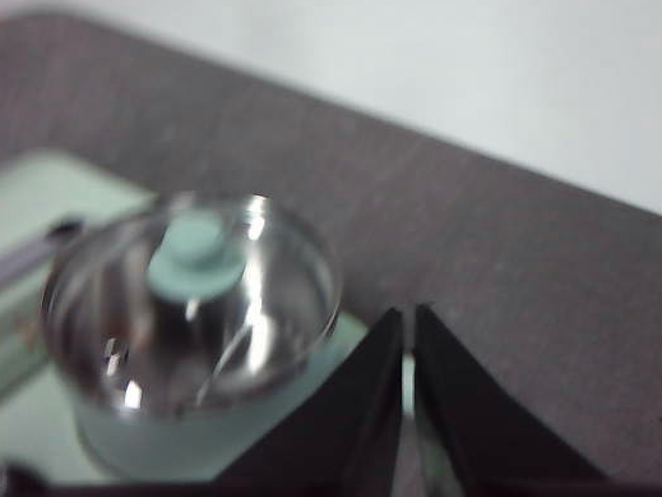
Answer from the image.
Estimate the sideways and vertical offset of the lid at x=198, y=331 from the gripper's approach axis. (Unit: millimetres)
The sideways and vertical offset from the gripper's axis to the lid at x=198, y=331 is 125 millimetres left and 133 millimetres down.
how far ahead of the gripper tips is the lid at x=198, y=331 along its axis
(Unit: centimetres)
The along-axis distance from the fingertips to the lid at x=198, y=331 works out to 18.7 centimetres.
